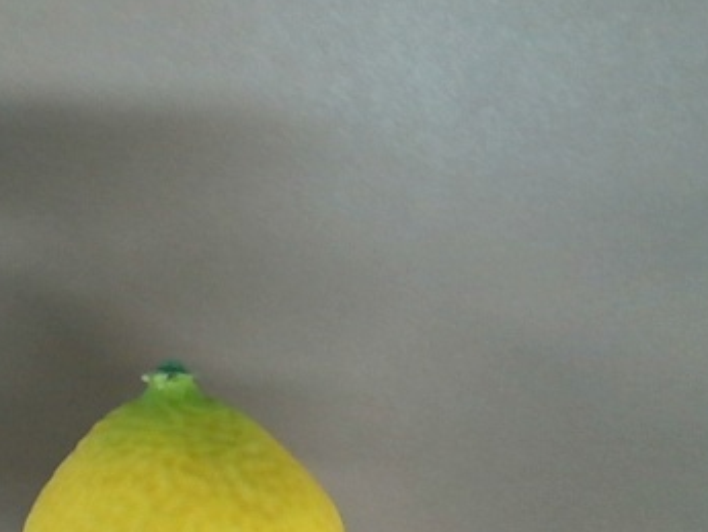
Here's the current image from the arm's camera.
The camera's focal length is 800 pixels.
| the spot at pixel (479, 481)-the spot at pixel (159, 491) closer to camera | the spot at pixel (159, 491) |
| camera-to-spot at pixel (378, 300) distance | 0.258 metres |
| the spot at pixel (130, 508) distance from lens | 0.113 metres |
| estimated depth of the spot at pixel (173, 444) | 0.123 metres |
| the spot at pixel (413, 126) camera distance | 0.248 metres |
